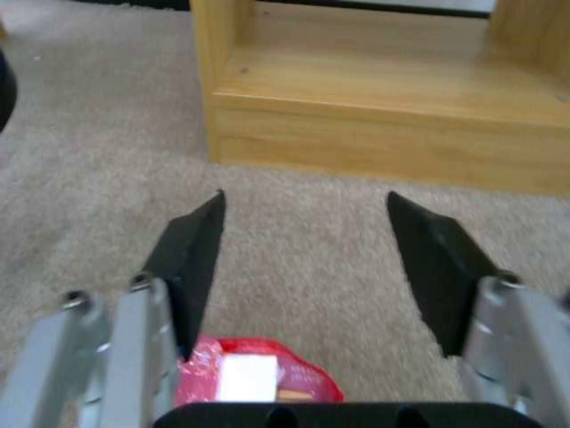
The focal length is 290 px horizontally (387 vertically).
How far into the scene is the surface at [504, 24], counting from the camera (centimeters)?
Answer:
I'd estimate 62.6 centimeters.
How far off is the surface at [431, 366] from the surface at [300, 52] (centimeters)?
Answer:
About 41.4 centimeters.
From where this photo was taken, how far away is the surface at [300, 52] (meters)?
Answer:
It's 0.510 meters away.
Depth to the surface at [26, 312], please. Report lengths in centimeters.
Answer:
Approximately 30.1 centimeters.
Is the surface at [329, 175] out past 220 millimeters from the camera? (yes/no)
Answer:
yes
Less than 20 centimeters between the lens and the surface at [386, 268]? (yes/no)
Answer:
no
